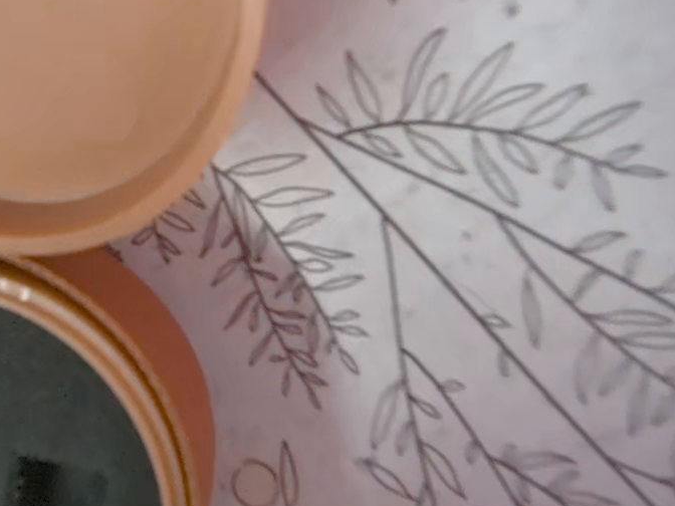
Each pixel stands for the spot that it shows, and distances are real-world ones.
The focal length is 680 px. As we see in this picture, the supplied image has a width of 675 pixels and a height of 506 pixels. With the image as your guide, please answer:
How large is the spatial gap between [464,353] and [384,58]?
0.131ft

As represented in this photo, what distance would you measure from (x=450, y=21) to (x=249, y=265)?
4.0 centimetres

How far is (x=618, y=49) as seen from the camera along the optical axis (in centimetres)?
9.6

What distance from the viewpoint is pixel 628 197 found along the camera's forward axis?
0.101 m

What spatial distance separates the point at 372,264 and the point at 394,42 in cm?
2.8

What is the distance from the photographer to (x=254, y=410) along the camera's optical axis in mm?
103

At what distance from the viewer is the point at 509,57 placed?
0.095 m

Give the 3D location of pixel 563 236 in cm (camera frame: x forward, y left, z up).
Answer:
(10.1, -2.8, 0.2)

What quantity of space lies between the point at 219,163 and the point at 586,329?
0.177ft

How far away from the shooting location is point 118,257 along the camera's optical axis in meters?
0.096

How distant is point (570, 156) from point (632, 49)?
0.045ft

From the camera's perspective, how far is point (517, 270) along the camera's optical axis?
0.333 feet

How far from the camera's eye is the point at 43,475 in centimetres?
9.2

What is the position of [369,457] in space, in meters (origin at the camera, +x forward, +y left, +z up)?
(0.106, -0.003, -0.028)

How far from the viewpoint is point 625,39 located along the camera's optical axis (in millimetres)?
96

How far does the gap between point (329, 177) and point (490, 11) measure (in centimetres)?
2.8

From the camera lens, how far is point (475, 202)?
0.325ft

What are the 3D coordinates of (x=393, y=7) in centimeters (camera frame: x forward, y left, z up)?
(9.2, -0.6, 3.0)
